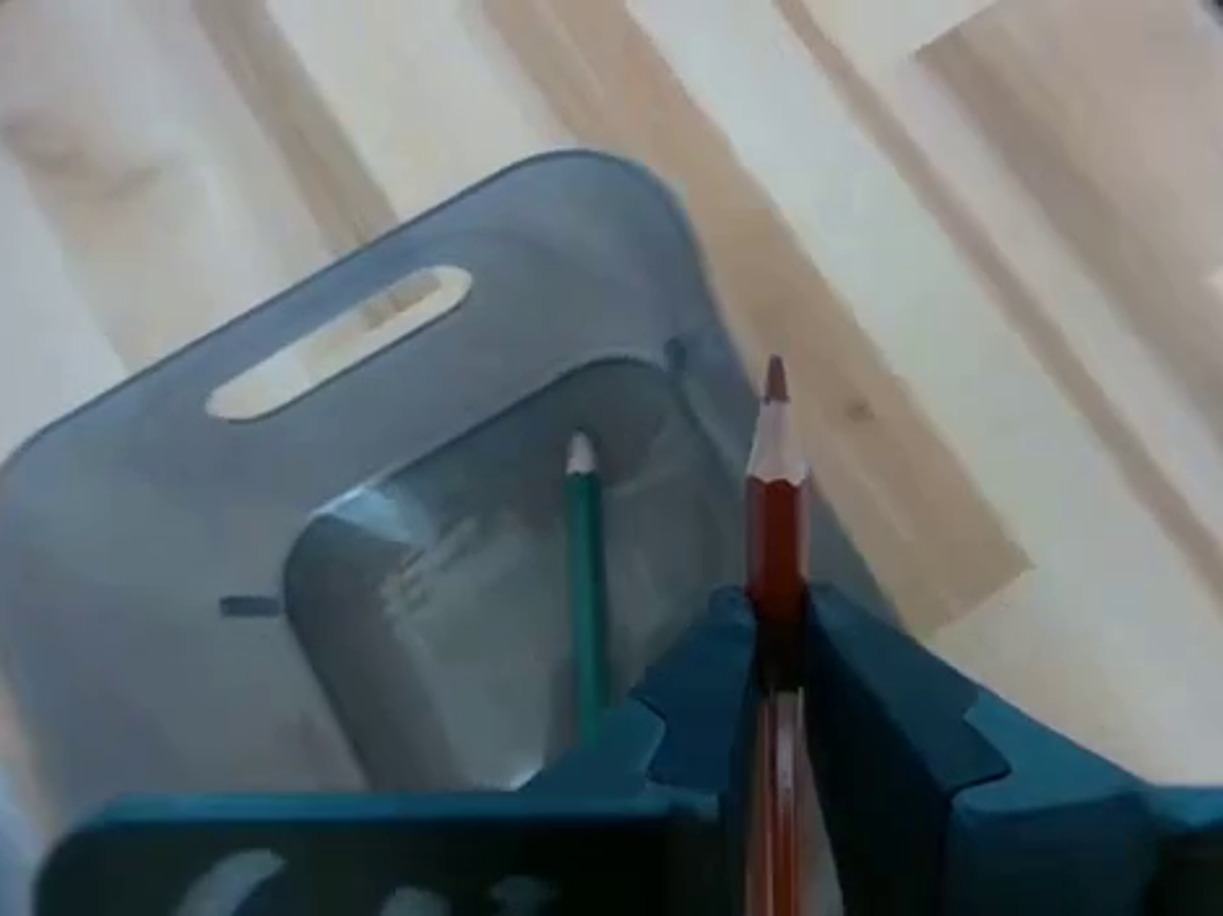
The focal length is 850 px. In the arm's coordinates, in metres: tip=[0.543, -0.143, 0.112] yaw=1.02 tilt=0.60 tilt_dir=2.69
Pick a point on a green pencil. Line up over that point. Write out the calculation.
Green pencil: at (578, 579)
Spot straight below the gripper: (765, 657)
Offset right in the image ≈ -0.048 m
Offset up in the image ≈ 0.020 m
Image right, in the arm's axes = (cos(yaw), sin(yaw)) = (cos(1.02), sin(1.02)) = (0.523, 0.852)
Image up, in the arm's axes = (-sin(yaw), cos(yaw)) = (-0.852, 0.523)
Move = offset right × image right + offset up × image up = -0.048 × (0.523, 0.852) + 0.020 × (-0.852, 0.523) = (-0.042, -0.030) m
Target = tip + move = (0.543, -0.143) + (-0.042, -0.030) = (0.501, -0.173) m
Distance to move = √((-0.042)² + (-0.030)²) = 0.052 m
Lined up before moving (within 0.02 m)? 0.052 ≥ 0.02, so no
